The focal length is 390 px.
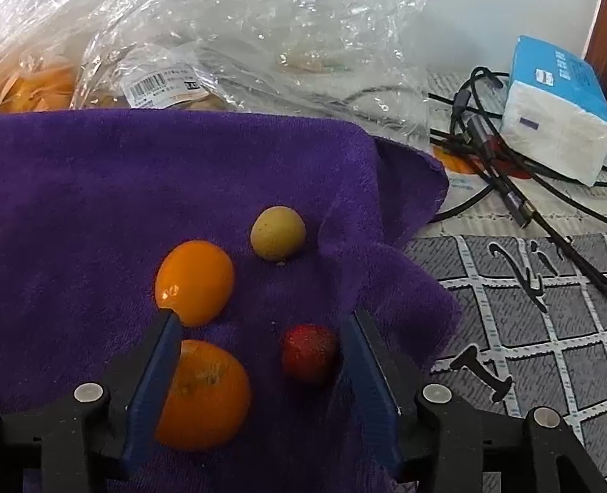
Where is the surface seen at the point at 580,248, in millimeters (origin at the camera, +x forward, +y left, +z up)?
(206, -181, -5)

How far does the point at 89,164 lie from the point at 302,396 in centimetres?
18.5

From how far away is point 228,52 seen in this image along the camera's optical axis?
0.236m

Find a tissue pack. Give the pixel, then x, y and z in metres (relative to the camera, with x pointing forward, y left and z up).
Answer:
(556,105), at (0.217, -0.181, 0.093)

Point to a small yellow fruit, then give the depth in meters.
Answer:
[278,233], 0.173 meters

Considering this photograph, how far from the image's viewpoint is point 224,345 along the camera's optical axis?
0.505 feet

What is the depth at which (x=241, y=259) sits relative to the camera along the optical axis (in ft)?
0.596

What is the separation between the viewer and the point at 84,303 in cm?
16.2

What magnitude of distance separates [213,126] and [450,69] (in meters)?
0.267

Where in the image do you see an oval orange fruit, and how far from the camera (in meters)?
(195, 272), 0.147 meters

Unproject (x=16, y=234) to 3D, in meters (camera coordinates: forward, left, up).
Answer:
(0.182, 0.166, 0.004)

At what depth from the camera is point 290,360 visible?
14.2cm

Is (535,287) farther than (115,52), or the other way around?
(115,52)

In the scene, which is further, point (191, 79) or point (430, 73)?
point (430, 73)

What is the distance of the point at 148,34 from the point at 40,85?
0.100 m

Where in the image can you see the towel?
(65, 201)

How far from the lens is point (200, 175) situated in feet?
0.687

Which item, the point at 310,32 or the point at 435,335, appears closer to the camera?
the point at 435,335

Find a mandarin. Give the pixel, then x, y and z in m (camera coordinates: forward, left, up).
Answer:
(202, 395), at (0.117, 0.032, -0.049)

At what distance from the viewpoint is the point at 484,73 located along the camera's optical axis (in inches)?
12.70

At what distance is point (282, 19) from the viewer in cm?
24.8

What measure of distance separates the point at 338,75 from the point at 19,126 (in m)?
0.232

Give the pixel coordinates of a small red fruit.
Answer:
[311,352]
